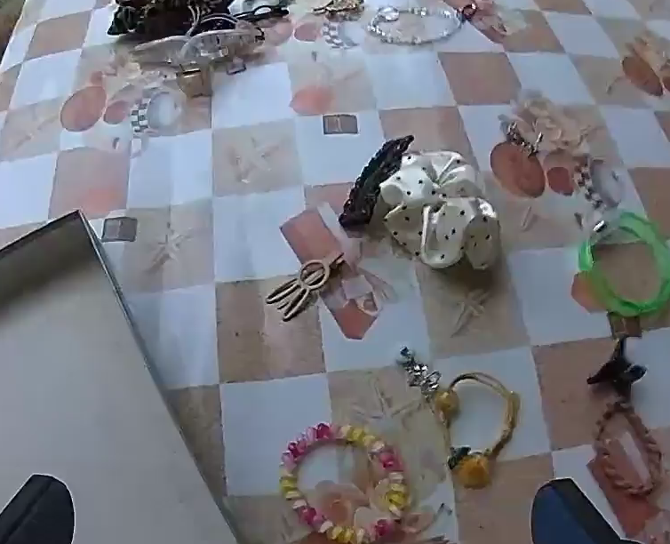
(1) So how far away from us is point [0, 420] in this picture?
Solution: About 29 centimetres from the camera.
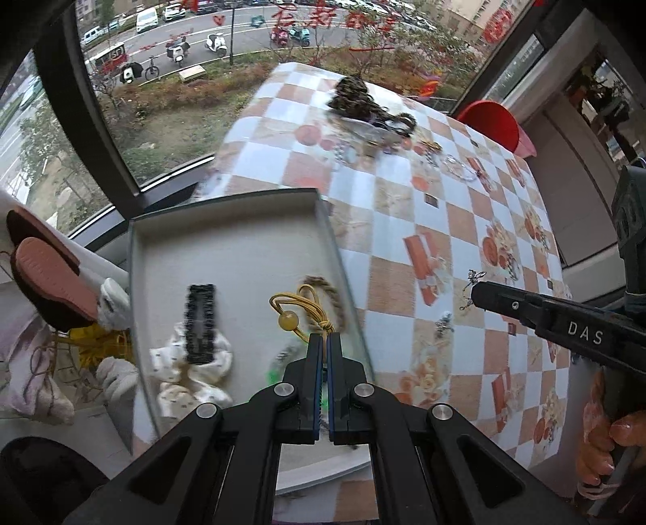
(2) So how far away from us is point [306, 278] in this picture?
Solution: About 26 centimetres from the camera.
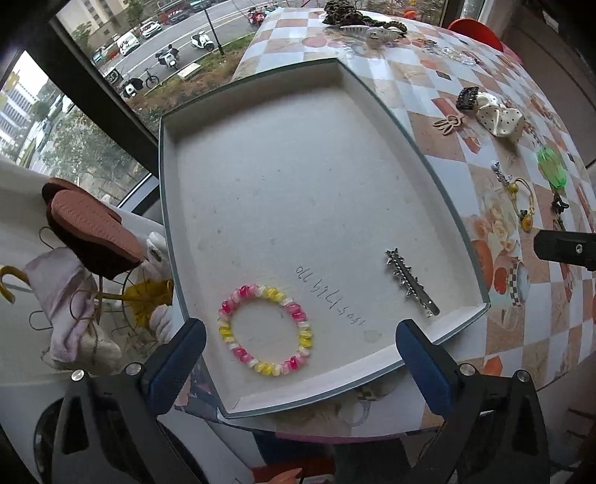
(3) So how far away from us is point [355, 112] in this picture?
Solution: About 20 centimetres from the camera.
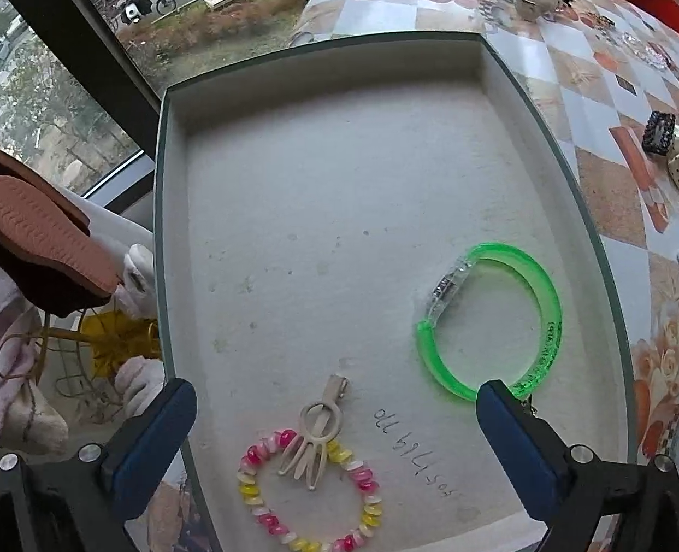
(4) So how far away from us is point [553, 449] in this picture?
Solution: About 6 centimetres from the camera.
